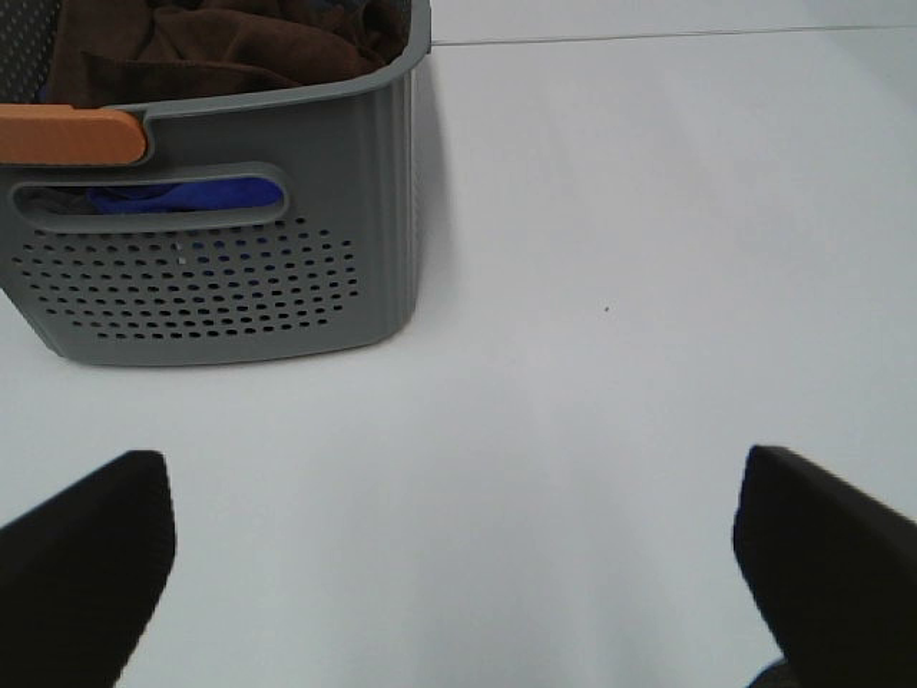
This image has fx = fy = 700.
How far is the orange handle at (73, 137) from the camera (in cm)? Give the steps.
Actual span ≈ 2.4 cm
Edges: (73, 108), (73, 164)
Apparent span = 164 − 108 = 56 px
Distance from the camera = focal length × actual span ÷ apparent span = 700 × 2.4 ÷ 56 = 30.0 cm
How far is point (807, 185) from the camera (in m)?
0.562
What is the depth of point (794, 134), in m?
0.607
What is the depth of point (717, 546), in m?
0.369
